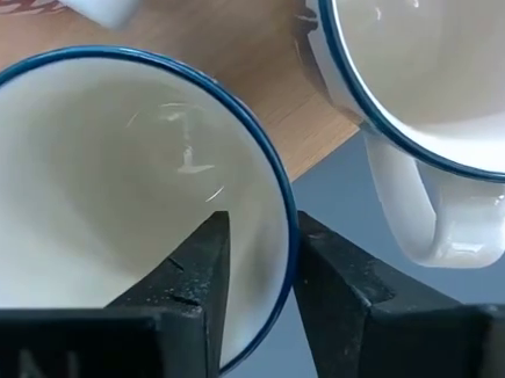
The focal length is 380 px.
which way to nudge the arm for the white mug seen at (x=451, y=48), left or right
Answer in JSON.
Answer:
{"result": "right"}
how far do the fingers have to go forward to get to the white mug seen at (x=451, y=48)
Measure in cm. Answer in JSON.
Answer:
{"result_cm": 8.2}
